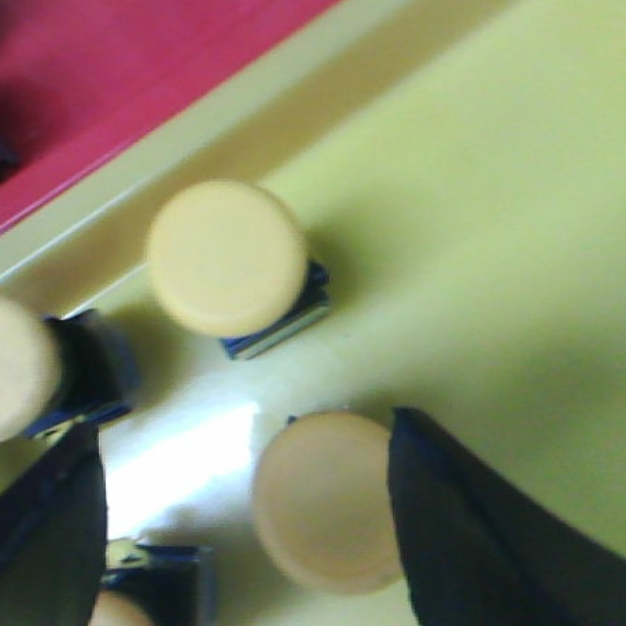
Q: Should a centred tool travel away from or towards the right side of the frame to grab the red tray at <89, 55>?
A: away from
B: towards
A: A
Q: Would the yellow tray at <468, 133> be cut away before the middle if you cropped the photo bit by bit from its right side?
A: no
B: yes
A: B
